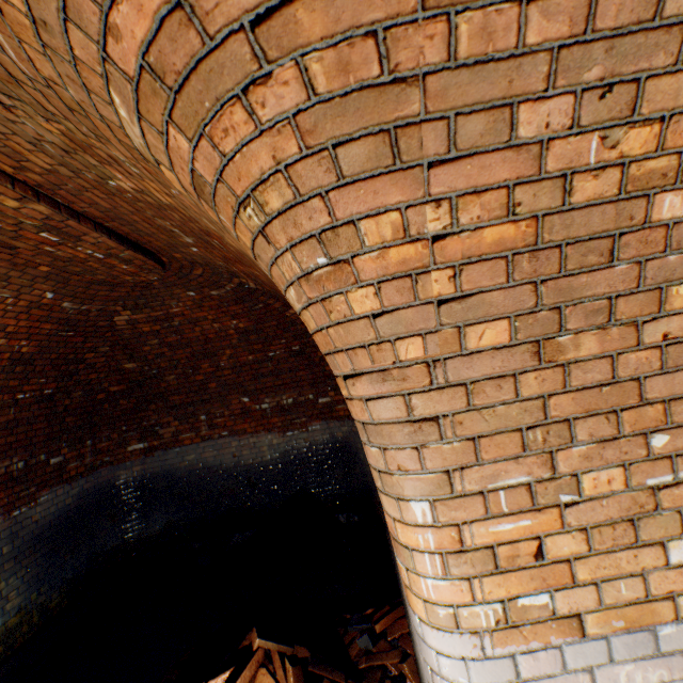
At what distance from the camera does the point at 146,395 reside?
6039 mm

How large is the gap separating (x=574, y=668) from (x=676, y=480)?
708 mm

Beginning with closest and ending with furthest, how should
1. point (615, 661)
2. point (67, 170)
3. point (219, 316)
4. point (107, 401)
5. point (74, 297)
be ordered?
1. point (615, 661)
2. point (67, 170)
3. point (74, 297)
4. point (219, 316)
5. point (107, 401)

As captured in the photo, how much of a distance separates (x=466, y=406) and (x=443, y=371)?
14 centimetres

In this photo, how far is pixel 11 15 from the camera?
2.97 ft

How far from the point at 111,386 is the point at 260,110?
20.7 feet

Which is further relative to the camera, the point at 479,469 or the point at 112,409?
the point at 112,409

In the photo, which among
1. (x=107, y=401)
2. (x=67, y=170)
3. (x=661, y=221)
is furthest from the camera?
(x=107, y=401)

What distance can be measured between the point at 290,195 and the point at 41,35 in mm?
793

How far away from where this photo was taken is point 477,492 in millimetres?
1125

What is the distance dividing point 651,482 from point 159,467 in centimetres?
684

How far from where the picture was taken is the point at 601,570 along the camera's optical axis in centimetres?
113

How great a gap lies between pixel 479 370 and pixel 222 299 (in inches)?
184

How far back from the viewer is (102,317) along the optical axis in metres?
4.82

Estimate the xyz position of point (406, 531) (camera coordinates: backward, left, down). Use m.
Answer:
(-1.21, -0.23, 0.67)

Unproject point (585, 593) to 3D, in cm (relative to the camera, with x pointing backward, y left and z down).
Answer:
(-113, -81, 84)

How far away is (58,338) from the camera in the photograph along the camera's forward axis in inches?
178

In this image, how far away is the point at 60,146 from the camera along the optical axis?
1.71 metres

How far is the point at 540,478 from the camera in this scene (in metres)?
1.12

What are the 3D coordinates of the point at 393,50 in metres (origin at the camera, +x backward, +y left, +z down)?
(-0.76, -0.11, -0.64)

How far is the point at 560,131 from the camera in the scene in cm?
87

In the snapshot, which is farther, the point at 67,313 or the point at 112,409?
the point at 112,409

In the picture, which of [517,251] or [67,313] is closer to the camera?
[517,251]
